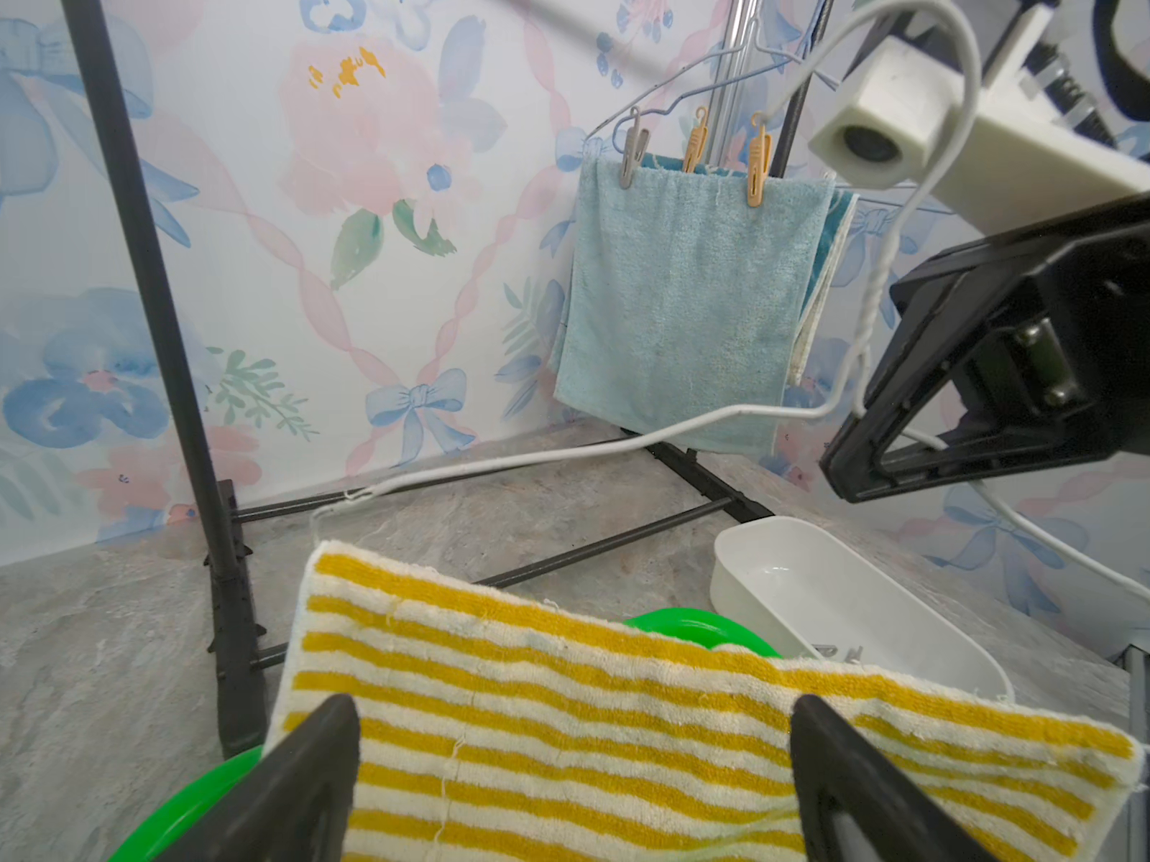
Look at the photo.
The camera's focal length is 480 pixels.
which way does the yellow towel seen at (x=558, y=734) move in the image to get to the teal towel seen at (x=692, y=274), up or down? -> Up
Where is the yellow towel seen at (x=558, y=734) vertically in the frame compared to the pale clothespin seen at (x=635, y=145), up or down? -> Down
Is the teal towel seen at (x=692, y=274) over 63 cm across? (yes/no) -> No
Imagine the robot picked up the yellow towel seen at (x=558, y=734) and placed it at the teal towel seen at (x=692, y=274). Would it have moved the object closer to the camera or farther from the camera? -> Farther
quick depth q: does the pale clothespin need to go farther from the cam or closer to the cam to get to the yellow towel seen at (x=558, y=734)? -> Closer
